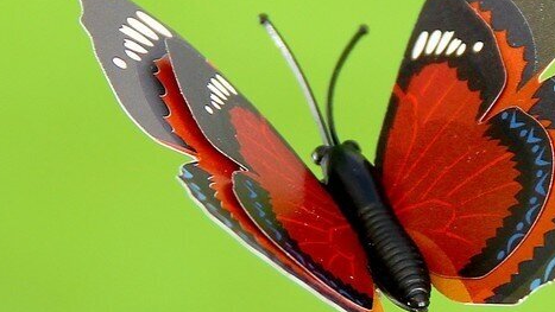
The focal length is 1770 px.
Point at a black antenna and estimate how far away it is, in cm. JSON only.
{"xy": [298, 78], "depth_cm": 22.1}
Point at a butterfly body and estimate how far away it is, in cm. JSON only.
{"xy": [376, 225], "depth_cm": 21.4}
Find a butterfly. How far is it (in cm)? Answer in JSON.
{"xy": [437, 146], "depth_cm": 22.4}
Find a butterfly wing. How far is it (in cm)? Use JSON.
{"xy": [502, 119], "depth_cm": 22.1}
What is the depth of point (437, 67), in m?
0.228
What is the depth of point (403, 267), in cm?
21.1
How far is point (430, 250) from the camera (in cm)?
22.0
